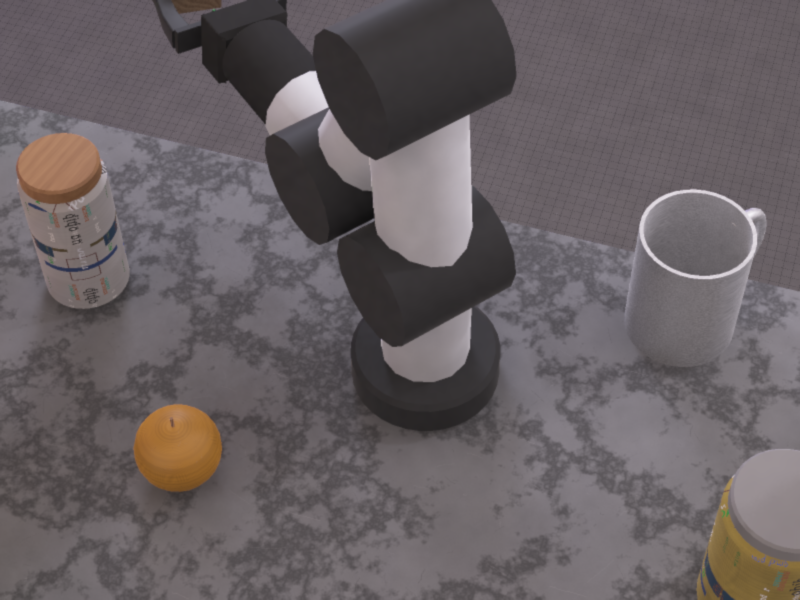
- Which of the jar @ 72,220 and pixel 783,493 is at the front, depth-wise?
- pixel 783,493
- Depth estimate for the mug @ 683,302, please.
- roughly 1205 mm
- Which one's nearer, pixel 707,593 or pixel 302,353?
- pixel 707,593
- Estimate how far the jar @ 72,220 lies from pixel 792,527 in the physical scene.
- roughly 584 mm
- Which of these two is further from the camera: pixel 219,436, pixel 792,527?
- pixel 219,436
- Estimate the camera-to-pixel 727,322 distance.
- roughly 1240 mm
